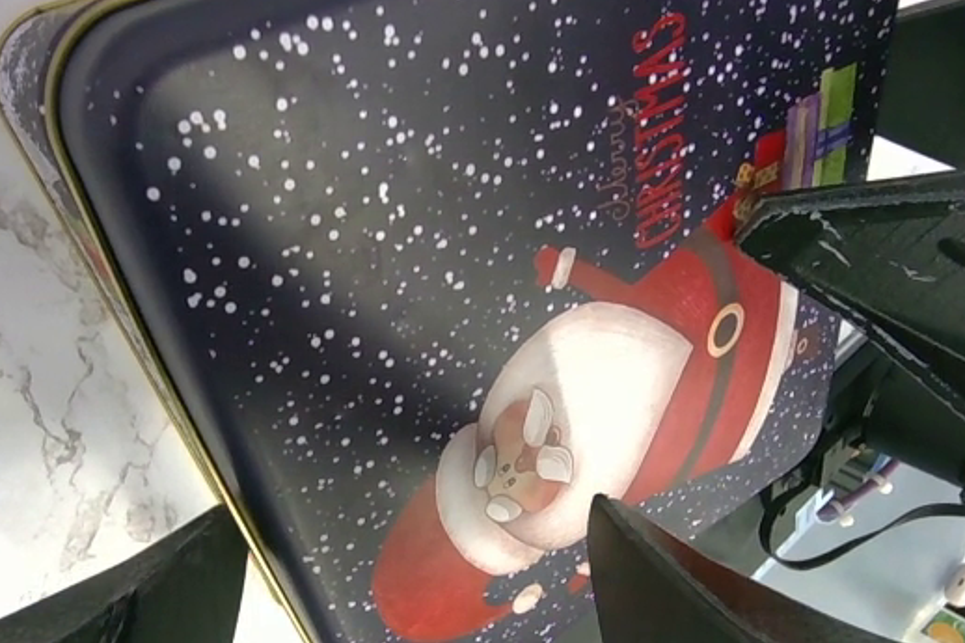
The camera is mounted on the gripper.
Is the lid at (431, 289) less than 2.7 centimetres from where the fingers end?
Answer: Nope.
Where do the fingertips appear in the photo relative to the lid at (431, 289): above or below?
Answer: Below.
